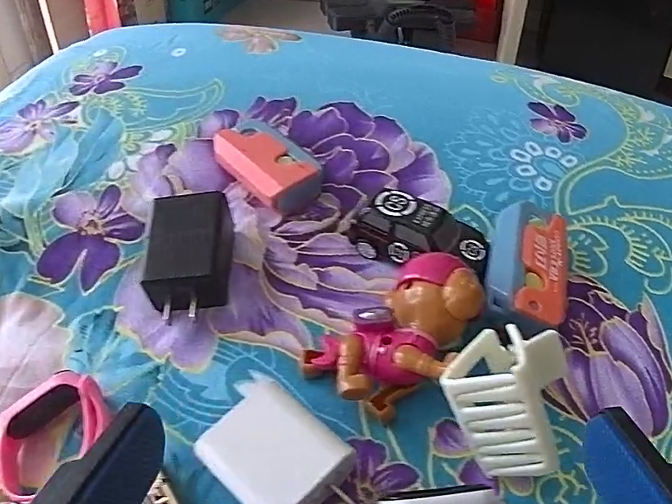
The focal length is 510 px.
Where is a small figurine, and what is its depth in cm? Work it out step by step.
Pixel: (394, 342)
Edge pixels: (340, 393), (471, 272)
Size in the image = √((471 - 340)² + (393 - 272)²) = 178 px
Real size ≈ 7.0 cm
Distance = focal length × real size / size in the image = 510 × 7.0 / 178 = 20.1 cm
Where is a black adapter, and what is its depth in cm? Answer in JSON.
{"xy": [189, 245], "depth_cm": 22.1}
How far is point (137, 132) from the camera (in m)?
0.317
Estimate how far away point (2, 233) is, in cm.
24.0
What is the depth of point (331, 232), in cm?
26.7
